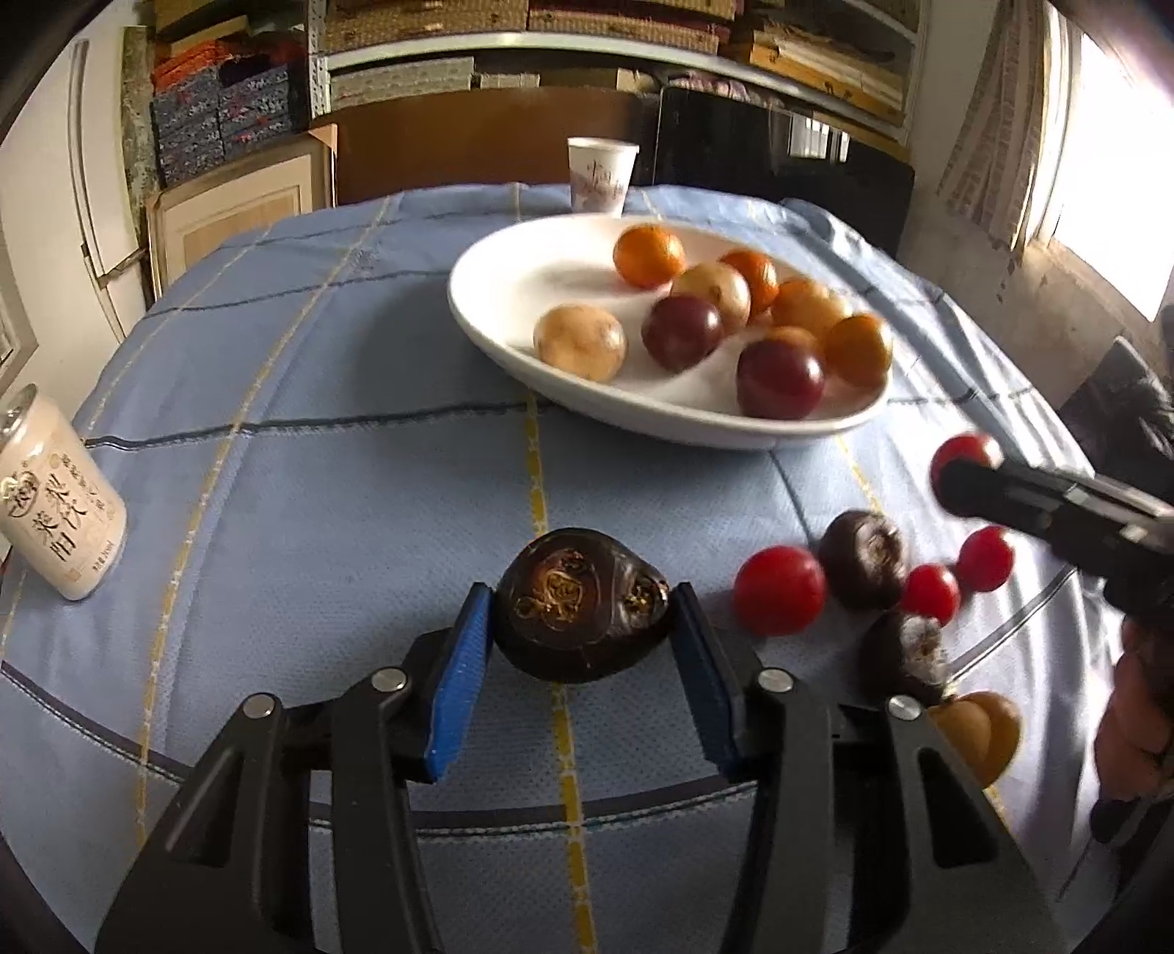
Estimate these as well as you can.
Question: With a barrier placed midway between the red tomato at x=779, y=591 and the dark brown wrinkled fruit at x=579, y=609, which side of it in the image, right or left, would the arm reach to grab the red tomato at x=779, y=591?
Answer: right

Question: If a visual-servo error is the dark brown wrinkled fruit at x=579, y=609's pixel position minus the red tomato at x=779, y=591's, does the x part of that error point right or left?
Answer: left

